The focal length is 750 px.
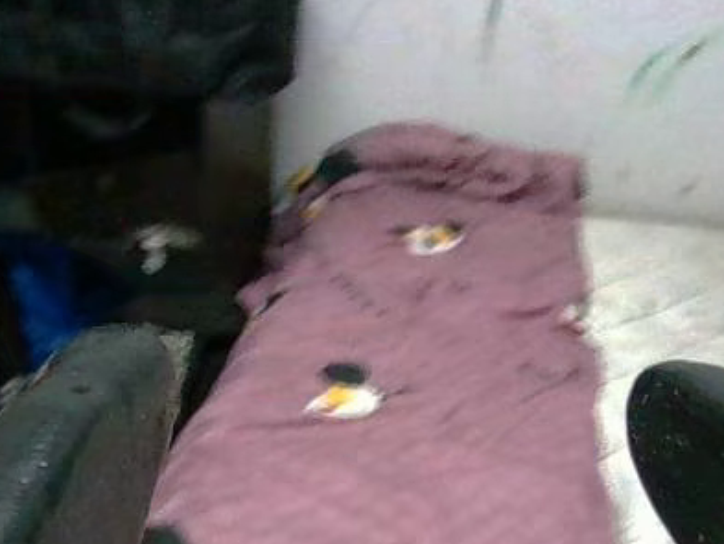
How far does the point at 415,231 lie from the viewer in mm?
1222

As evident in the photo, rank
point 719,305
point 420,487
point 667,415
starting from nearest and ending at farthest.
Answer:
point 667,415 < point 420,487 < point 719,305

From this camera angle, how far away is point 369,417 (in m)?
0.782

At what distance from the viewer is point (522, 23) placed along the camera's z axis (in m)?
1.348

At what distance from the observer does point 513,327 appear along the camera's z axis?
952 millimetres

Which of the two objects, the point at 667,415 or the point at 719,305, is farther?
the point at 719,305

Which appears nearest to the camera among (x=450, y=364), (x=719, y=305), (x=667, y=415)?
(x=667, y=415)

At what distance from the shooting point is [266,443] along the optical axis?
0.747m

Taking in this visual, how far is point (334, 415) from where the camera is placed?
78.7cm

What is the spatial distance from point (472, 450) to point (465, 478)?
0.044 meters

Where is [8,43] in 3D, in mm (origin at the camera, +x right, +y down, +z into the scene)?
(-490, -315, 1065)

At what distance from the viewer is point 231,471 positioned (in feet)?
2.326

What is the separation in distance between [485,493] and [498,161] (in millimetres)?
799

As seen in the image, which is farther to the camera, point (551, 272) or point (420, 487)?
point (551, 272)

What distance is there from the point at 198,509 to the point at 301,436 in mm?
136

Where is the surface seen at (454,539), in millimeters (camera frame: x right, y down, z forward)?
(78, 225, 617)

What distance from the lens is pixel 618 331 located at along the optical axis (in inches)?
38.96

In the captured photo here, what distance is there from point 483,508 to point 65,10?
839mm

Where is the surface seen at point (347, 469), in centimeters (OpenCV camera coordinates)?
(-1.4, 18.8, 70.6)

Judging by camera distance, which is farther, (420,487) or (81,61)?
(81,61)

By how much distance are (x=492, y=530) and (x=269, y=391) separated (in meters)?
0.310

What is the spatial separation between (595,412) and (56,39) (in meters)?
0.849

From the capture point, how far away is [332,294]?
40.51 inches
